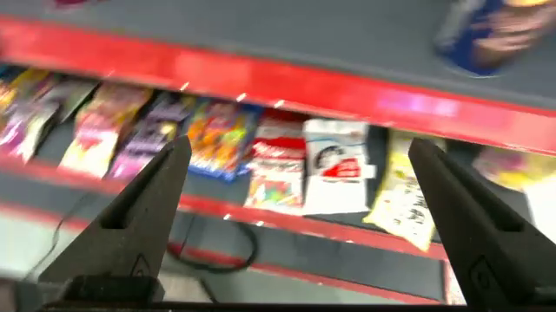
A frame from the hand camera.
- What's the distance between the surface at [182, 105] and the blue can at [495, 31] (millimetres)?
- around 647 millimetres
- Give the depth of the blue can at [495, 31] relative to the camera. Answer in millimetres.
- around 226 millimetres
- In terms of distance to the camera, which is greater: the surface at [188, 66] or the surface at [403, 254]?
- the surface at [403, 254]
- What distance is the surface at [38, 106] from the camera at (millimetres)?
- around 696 millimetres
